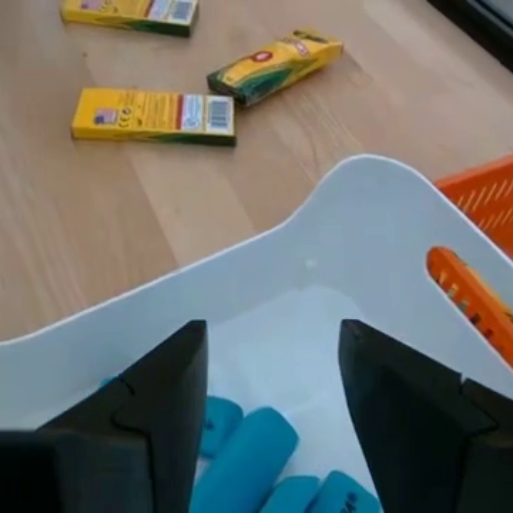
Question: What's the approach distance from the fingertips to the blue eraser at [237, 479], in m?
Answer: Roughly 0.03 metres.

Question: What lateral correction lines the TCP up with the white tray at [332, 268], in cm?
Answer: Right 4 centimetres.

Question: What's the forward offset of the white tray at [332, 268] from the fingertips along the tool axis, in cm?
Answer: Roughly 11 centimetres.

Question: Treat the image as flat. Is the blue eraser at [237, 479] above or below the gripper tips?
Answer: Below.

